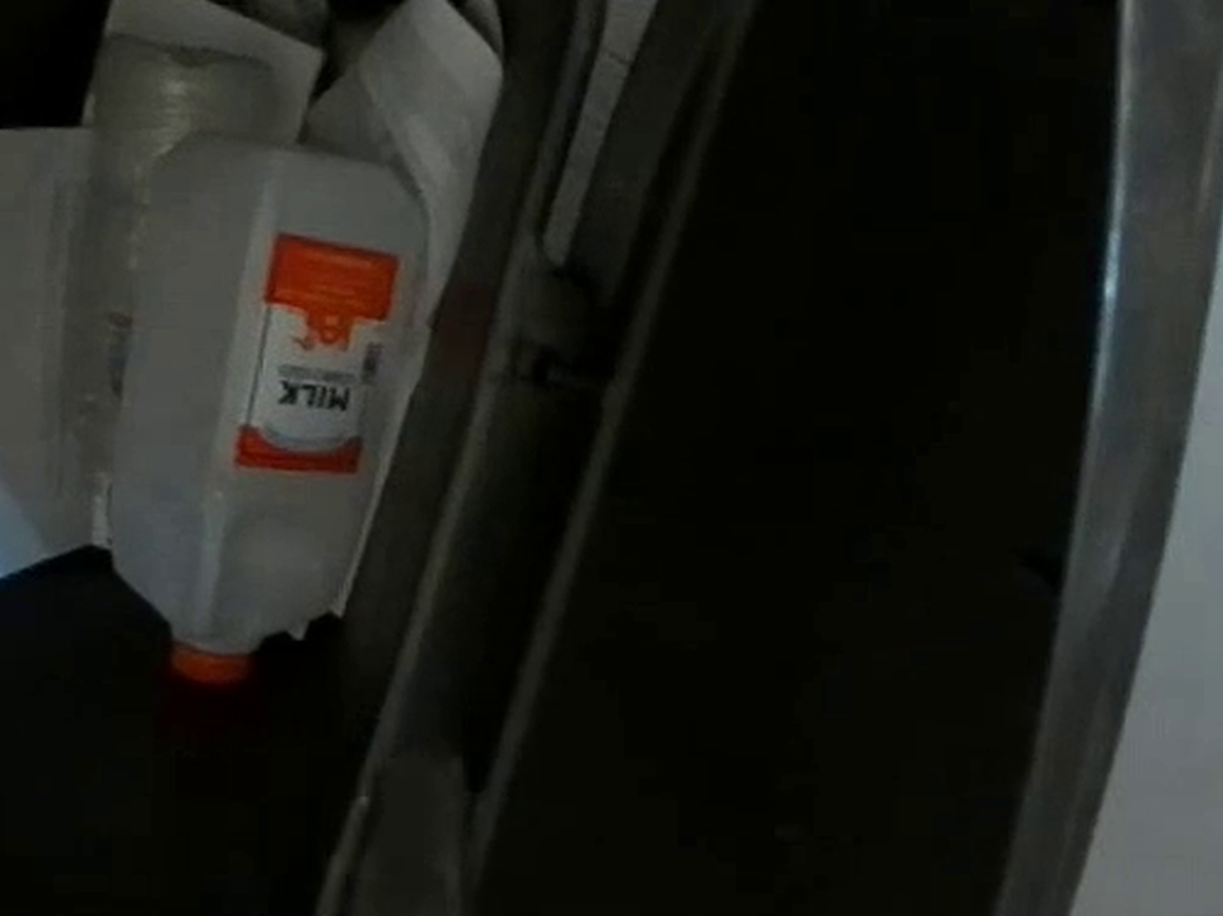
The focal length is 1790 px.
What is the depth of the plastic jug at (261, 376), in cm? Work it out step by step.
Real span: about 24.8 cm
Edge pixels: (218, 680), (294, 148)
Span in the image = sqrt((294 - 218)^2 + (680 - 148)^2) = 537 px
Distance from the camera = focal length * real span / span in the image = 1790 * 24.8 / 537 = 82.7 cm
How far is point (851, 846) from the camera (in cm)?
30.0
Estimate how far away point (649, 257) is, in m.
0.484
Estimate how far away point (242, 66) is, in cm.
87.3
